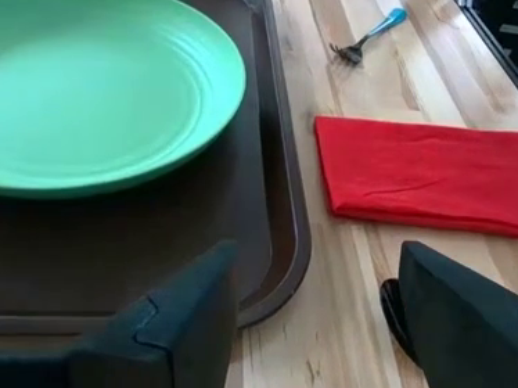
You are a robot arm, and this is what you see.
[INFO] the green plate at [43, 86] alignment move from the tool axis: 8.0 inches left, then 0.4 inches up
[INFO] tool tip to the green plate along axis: 10.3 inches
